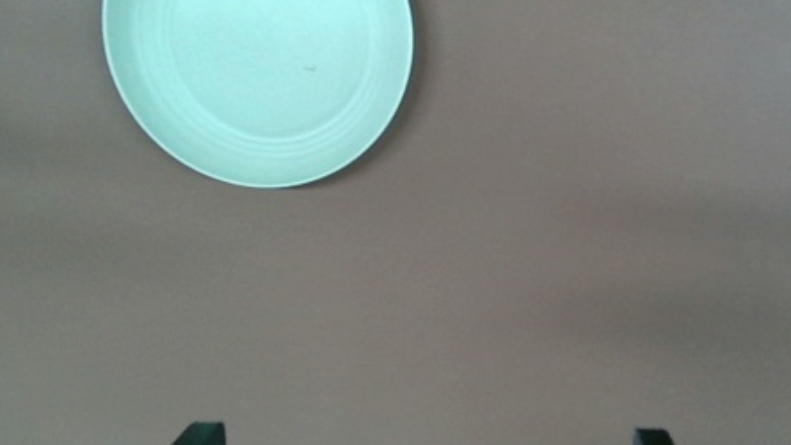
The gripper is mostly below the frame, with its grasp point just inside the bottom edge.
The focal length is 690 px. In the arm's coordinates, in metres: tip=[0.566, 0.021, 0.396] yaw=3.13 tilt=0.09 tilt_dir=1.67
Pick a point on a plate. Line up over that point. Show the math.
Plate: pixel (256, 18)
Going straight down, the gripper lands at: (457, 165)
Error right in the picture ~ -0.149 m
Error up in the picture ~ 0.116 m
Picture right, in the arm's axes = (cos(yaw), sin(yaw)) = (cos(3.13), sin(3.13)) = (-1.000, 0.012)
Picture up, in the arm's axes = (-sin(yaw), cos(yaw)) = (-0.012, -1.000)
Move = error right * picture right + error up * picture up = -0.149 * (-1.000, 0.012) + 0.116 * (-0.012, -1.000) = (0.148, -0.118) m
Goal = tip + move = (0.566, 0.021) + (0.148, -0.118) = (0.714, -0.097) m
Distance to move = sqrt(0.148**2 + (-0.118)**2) = 0.189 m
Lined up to begin with (within 0.02 m)? 0.189 >= 0.02, so no
